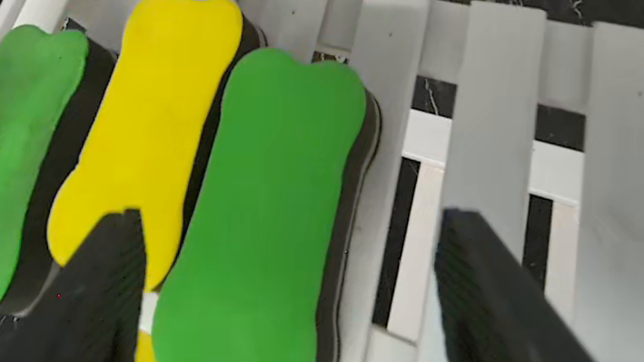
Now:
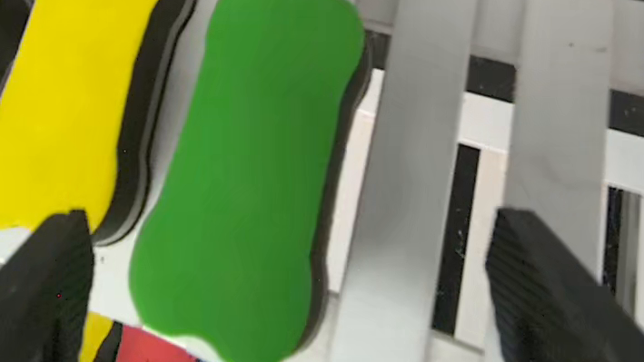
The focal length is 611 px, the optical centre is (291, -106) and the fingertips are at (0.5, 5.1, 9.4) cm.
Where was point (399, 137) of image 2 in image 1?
[465, 187]
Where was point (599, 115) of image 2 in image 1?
out of view
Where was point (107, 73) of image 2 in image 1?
[181, 125]
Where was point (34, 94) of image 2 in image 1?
[115, 143]
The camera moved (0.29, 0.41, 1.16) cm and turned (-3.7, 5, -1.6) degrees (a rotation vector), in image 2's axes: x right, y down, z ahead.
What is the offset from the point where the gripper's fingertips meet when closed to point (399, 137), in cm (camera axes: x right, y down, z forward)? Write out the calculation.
Same point in image 1: (465, 187)
Lens distortion: small
Corrected for the turn = (465, 187) rotated by (3.7, -5, 1.6) degrees = (397, 138)
Parallax in x = 397 - 399 = -2 px, too small to triangulate
Depth ≈ 14.9 cm
Right of the camera ≈ 2.6 cm
Down from the camera ≈ 5.5 cm
From the fingertips = (right, down, depth) - fingertips = (2.6, 5.5, 14.9) - (0.5, 5.1, 9.4) = (2.1, 0.4, 5.5) cm
Is that point where the fingertips would close? no
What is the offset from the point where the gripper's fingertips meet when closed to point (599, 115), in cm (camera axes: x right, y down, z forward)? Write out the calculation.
Same point in image 1: out of view, so can't triangulate
Depth ≈ 14.1 cm
Right of the camera ≈ 7.1 cm
Down from the camera ≈ 4.8 cm
From the fingertips = (right, down, depth) - fingertips = (7.1, 4.8, 14.1) - (0.5, 5.1, 9.4) = (6.6, -0.3, 4.7) cm
Is that point where the fingertips would close? no
